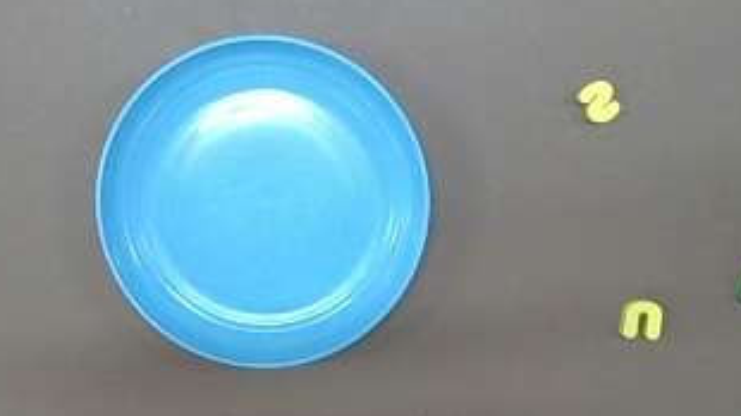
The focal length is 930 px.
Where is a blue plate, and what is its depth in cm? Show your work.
Position in the image: (261, 194)
Endpoints: (96, 202), (429, 202)
Span in the image = 429 − 96 = 333 px
True span ≈ 19.7 cm
Depth = focal length × true span / span in the image = 930 × 19.7 / 333 = 55.0 cm
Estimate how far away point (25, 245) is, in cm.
57.9
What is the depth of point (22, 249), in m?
0.58
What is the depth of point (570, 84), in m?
0.56
